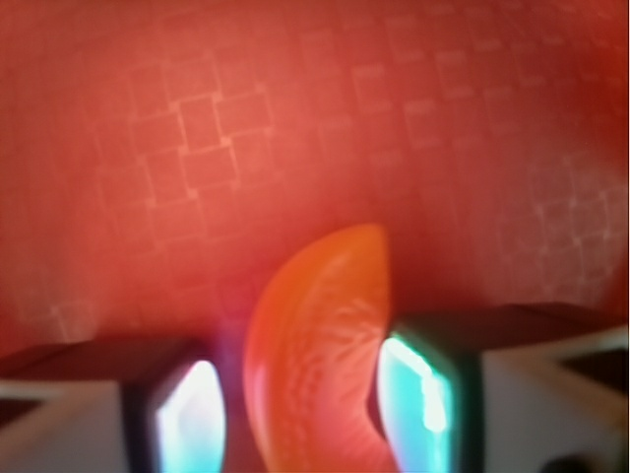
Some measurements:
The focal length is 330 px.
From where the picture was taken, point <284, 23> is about six centimetres away.
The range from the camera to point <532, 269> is six centimetres.
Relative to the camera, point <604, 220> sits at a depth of six centimetres.
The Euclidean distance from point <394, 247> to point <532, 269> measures three centimetres.
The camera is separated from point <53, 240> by six centimetres.
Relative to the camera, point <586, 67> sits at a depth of six centimetres.
